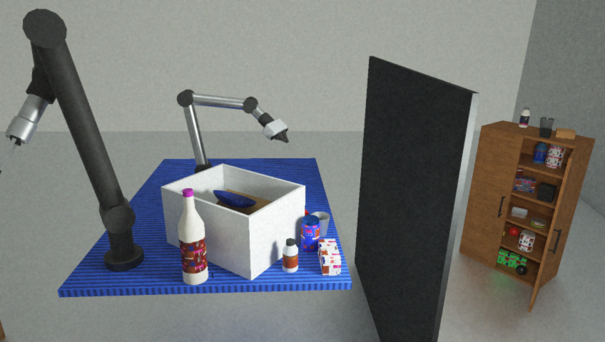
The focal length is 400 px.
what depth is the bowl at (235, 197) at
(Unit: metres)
Around 1.43 m
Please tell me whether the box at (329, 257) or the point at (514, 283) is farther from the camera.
The point at (514, 283)
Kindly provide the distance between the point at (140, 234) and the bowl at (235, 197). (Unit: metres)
Around 0.40 m
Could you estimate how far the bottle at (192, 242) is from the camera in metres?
Around 1.17 m
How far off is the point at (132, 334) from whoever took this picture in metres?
Around 2.02 m
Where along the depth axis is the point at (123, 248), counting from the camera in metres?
Around 1.27 m
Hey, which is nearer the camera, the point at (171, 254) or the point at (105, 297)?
The point at (171, 254)
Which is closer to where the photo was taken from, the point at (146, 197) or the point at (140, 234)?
The point at (140, 234)
